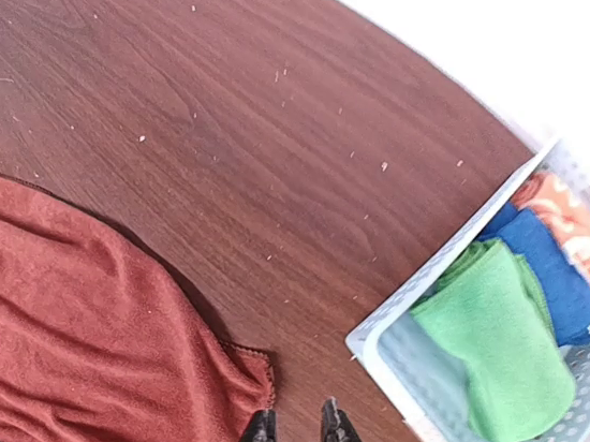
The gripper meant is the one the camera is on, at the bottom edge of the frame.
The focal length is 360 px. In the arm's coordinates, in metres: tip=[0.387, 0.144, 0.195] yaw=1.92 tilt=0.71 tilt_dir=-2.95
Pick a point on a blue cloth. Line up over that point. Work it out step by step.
Blue cloth: at (571, 297)
Going straight down, the gripper lands at: (267, 368)
Gap right in the picture: about 0.260 m
Gap up in the picture: about 0.036 m
Picture right, in the arm's axes = (cos(yaw), sin(yaw)) = (cos(1.92), sin(1.92)) = (-0.342, 0.940)
Picture up, in the arm's axes = (-sin(yaw), cos(yaw)) = (-0.940, -0.342)
Move = gap right * picture right + gap up * picture up = 0.260 * (-0.342, 0.940) + 0.036 * (-0.940, -0.342) = (-0.123, 0.232) m
Goal = tip + move = (0.387, 0.144) + (-0.123, 0.232) = (0.264, 0.376) m
Distance to move = sqrt((-0.123)^2 + 0.232^2) = 0.263 m
Lined up before moving (within 0.02 m)? 0.263 >= 0.02, so no
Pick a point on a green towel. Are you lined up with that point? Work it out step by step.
Green towel: at (487, 315)
Going straight down, the gripper lands at: (267, 368)
Gap right in the picture: about 0.152 m
Gap up in the picture: about 0.030 m
Picture right, in the arm's axes = (cos(yaw), sin(yaw)) = (cos(1.92), sin(1.92)) = (-0.342, 0.940)
Picture up, in the arm's axes = (-sin(yaw), cos(yaw)) = (-0.940, -0.342)
Move = gap right * picture right + gap up * picture up = 0.152 * (-0.342, 0.940) + 0.030 * (-0.940, -0.342) = (-0.080, 0.133) m
Goal = tip + move = (0.387, 0.144) + (-0.080, 0.133) = (0.307, 0.277) m
Distance to move = sqrt((-0.080)^2 + 0.133^2) = 0.155 m
Lined up (within 0.02 m)? 0.155 >= 0.02, so no
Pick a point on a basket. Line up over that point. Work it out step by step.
Basket: at (418, 377)
Going straight down, the gripper lands at: (267, 368)
Gap right in the picture: about 0.126 m
Gap up in the picture: about -0.016 m
Picture right, in the arm's axes = (cos(yaw), sin(yaw)) = (cos(1.92), sin(1.92)) = (-0.342, 0.940)
Picture up, in the arm's axes = (-sin(yaw), cos(yaw)) = (-0.940, -0.342)
Move = gap right * picture right + gap up * picture up = 0.126 * (-0.342, 0.940) + (-0.016) * (-0.940, -0.342) = (-0.028, 0.124) m
Goal = tip + move = (0.387, 0.144) + (-0.028, 0.124) = (0.359, 0.268) m
Distance to move = sqrt((-0.028)^2 + 0.124^2) = 0.127 m
Lined up before moving (within 0.02 m)? 0.127 >= 0.02, so no
